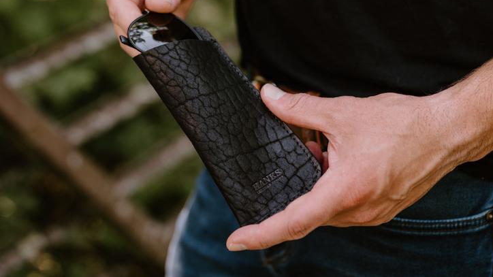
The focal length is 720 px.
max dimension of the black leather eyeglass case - 14.7 cm
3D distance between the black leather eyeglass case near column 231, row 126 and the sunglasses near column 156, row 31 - 9.4 cm
